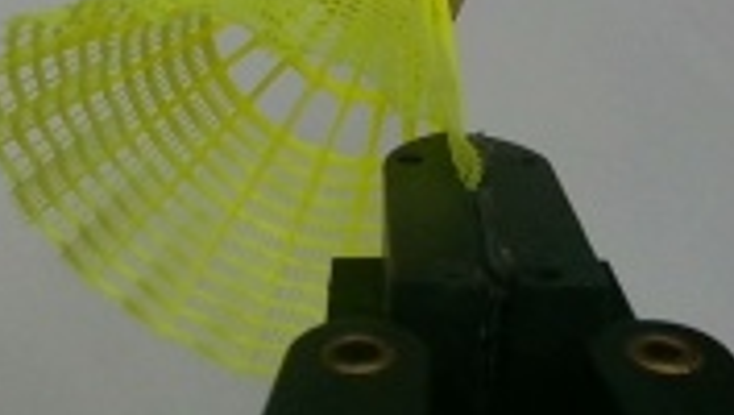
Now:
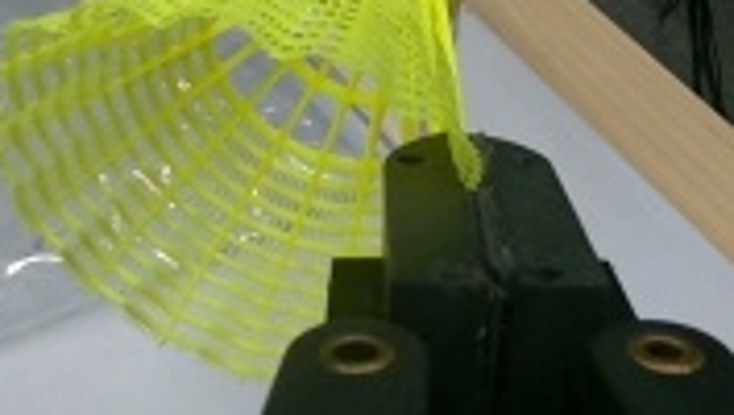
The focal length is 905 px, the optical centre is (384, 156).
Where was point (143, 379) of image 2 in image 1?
out of view
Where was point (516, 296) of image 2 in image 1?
on the gripper
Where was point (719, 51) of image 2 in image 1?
out of view
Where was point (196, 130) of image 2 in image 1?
moved
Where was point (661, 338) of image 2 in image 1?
on the gripper
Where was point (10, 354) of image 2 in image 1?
out of view
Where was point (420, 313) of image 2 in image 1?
on the gripper
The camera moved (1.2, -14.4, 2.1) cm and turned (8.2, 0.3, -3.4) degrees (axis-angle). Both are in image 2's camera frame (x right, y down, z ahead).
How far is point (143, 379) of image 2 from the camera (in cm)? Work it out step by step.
Same point in image 1: out of view, so can't triangulate
Estimated depth ≈ 30.9 cm
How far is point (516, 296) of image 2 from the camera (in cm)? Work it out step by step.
Same point in image 1: it moves with the camera, so can't triangulate
Estimated depth ≈ 7.9 cm
